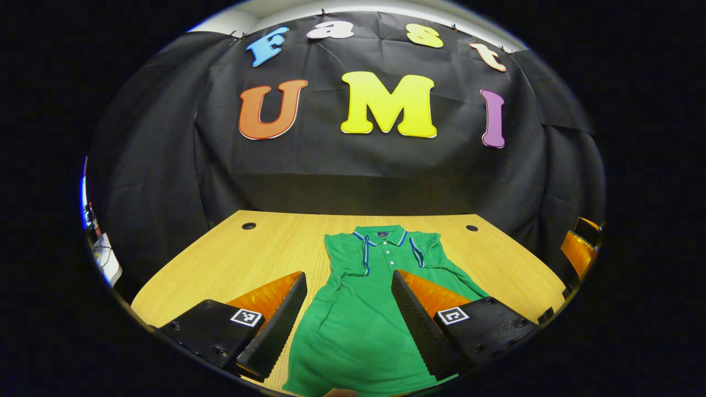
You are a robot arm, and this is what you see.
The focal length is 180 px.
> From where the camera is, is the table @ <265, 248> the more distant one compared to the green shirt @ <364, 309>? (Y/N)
Y
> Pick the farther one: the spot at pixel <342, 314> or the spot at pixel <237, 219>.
spot at pixel <237, 219>
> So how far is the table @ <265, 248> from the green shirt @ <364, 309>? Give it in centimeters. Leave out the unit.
31.6
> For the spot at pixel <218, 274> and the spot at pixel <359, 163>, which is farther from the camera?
spot at pixel <359, 163>
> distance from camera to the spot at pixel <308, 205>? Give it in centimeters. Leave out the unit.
66.1
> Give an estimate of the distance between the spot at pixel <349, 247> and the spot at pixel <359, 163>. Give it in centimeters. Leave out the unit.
32.2
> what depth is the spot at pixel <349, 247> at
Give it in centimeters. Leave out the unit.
44.7
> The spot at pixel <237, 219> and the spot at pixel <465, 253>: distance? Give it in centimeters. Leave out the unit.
76.7
